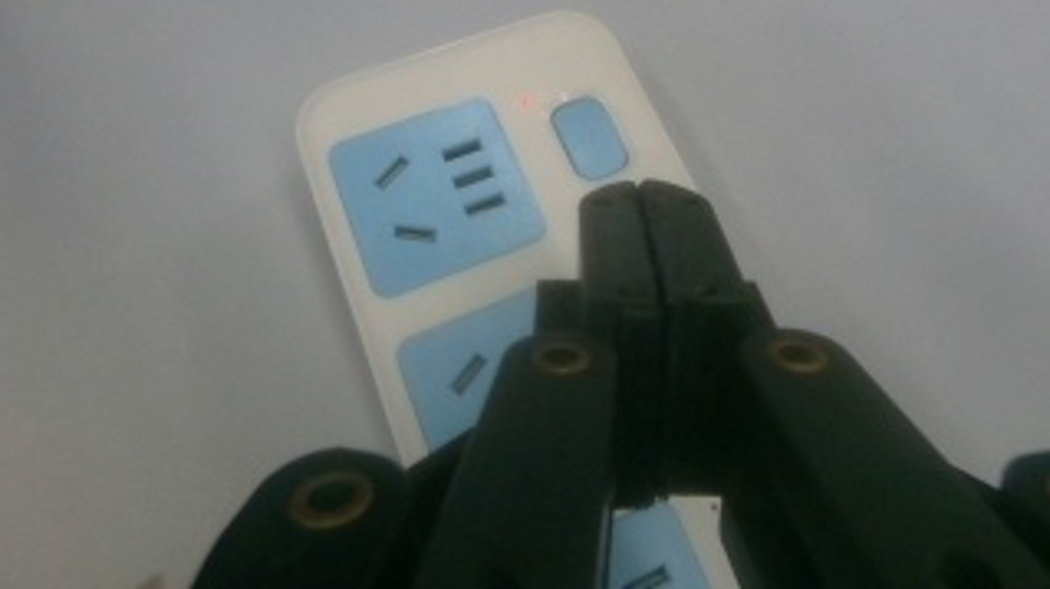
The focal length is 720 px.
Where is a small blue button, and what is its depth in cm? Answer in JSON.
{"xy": [584, 123], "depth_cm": 14.9}
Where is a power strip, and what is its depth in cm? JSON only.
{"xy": [462, 139], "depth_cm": 14.5}
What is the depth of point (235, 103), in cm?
17.6
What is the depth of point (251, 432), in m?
0.148
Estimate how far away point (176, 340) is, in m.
0.154
